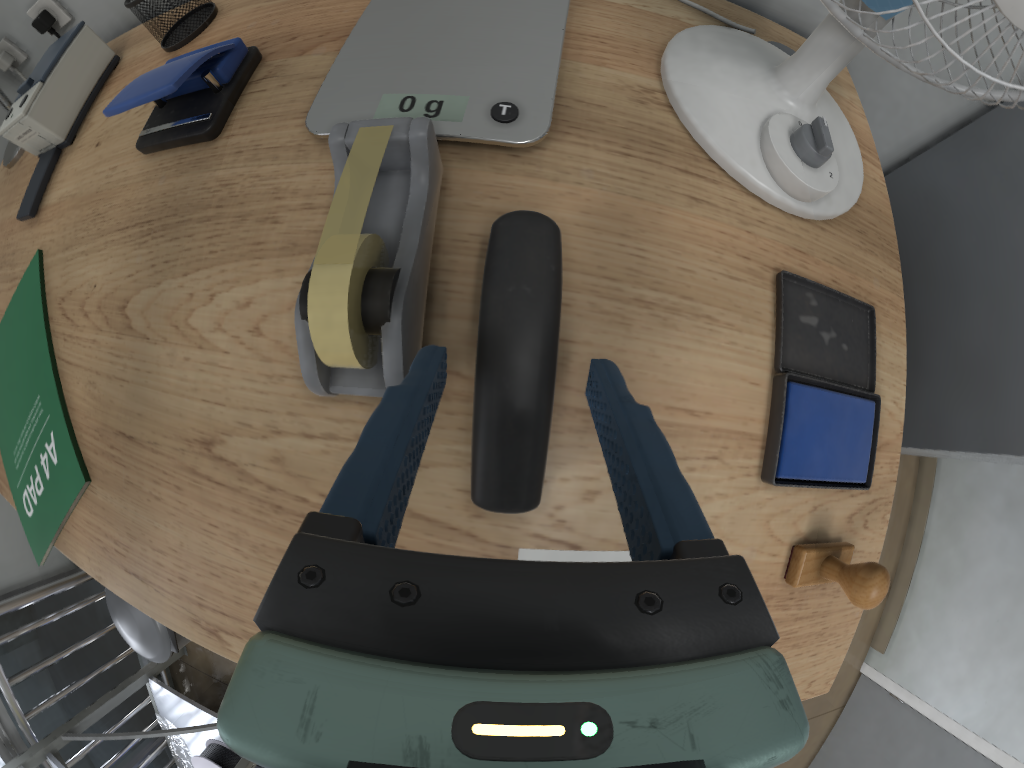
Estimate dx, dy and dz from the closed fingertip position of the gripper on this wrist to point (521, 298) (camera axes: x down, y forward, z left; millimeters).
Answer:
(-30, 0, -2)

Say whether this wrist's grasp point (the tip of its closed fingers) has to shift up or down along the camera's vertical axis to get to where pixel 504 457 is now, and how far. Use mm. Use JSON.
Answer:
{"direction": "down", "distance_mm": 38}

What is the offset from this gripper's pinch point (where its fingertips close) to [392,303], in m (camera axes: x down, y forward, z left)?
(-0.031, 0.007, 0.056)

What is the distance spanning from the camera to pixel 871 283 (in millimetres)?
239

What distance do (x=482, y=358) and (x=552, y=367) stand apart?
0.030 meters

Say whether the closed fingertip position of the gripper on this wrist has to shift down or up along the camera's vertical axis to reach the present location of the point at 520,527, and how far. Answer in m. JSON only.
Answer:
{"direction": "down", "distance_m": 0.088}

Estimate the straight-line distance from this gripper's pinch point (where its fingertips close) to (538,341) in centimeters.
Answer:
1.5

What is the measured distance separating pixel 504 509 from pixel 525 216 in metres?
0.134

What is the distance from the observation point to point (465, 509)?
22.1 centimetres

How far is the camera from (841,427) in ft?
0.712

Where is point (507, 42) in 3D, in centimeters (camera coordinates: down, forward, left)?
(-24.7, 22.0, 0.3)

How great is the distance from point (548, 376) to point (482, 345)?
0.102 ft

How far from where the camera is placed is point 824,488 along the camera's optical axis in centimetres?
21.3

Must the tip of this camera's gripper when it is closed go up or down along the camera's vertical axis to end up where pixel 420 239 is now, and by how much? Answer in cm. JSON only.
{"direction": "up", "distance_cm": 6.8}

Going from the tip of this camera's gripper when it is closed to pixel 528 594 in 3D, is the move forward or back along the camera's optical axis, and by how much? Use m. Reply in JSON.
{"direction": "back", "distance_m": 0.113}

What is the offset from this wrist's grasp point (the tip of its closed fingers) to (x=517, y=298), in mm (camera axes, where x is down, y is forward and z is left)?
(-30, 0, 0)

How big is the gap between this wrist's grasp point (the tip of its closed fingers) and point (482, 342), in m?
0.019

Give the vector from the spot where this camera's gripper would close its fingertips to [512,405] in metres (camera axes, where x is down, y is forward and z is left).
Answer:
(0.015, 0.004, 0.002)

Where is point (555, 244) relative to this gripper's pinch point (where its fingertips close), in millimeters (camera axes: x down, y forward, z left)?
(-56, 4, -17)

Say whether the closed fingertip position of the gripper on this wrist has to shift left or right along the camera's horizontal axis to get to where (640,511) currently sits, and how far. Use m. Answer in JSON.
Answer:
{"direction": "right", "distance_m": 0.028}
